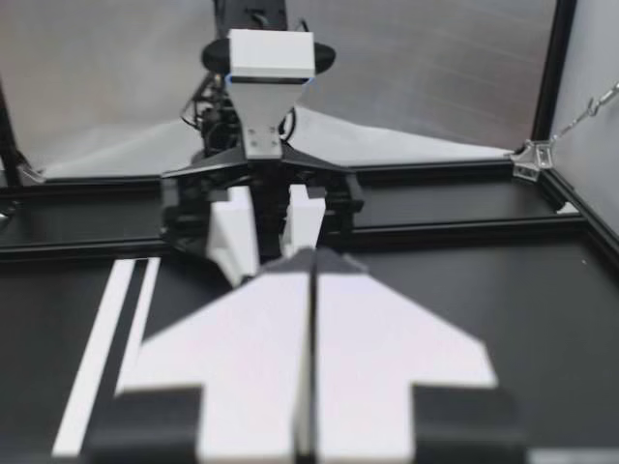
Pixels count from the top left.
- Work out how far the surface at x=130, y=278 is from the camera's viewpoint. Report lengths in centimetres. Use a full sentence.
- The depth of the surface at x=130, y=278 is 64.1 cm.
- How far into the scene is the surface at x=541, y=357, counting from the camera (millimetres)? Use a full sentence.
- Relative to the camera, the surface at x=541, y=357 sits at a depth of 545 mm.
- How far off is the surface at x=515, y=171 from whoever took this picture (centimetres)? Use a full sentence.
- From the viewpoint of this photo, the surface at x=515, y=171 is 84.9 cm away.
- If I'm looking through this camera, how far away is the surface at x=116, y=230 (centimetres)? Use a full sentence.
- In camera coordinates, the surface at x=116, y=230 has a depth of 72.8 cm.
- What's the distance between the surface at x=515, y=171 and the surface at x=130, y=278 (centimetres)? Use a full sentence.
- The segment joining the surface at x=515, y=171 and the surface at x=130, y=278 has a length of 53.2 cm.
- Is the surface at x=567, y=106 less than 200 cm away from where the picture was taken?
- yes
